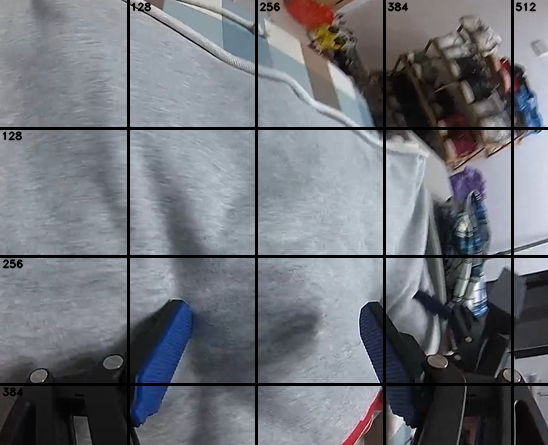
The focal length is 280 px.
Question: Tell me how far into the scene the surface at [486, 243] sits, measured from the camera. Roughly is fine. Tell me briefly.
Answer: It's roughly 0.35 m from the lens.

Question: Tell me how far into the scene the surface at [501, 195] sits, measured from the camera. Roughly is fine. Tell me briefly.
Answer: 1.07 m or so.

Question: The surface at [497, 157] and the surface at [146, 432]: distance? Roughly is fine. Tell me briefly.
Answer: ~1.60 m

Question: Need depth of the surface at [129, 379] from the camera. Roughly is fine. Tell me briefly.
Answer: It's roughly 0.06 m from the lens.

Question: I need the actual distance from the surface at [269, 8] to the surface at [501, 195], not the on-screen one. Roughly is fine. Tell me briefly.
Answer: ~1.51 m

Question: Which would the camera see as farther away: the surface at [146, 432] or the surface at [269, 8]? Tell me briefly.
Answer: The more distant is the surface at [269, 8].

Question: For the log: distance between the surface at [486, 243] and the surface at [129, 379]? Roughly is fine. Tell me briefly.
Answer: Around 0.48 m.

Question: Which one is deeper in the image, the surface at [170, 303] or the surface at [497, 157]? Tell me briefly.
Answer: The surface at [497, 157] is the farther one.

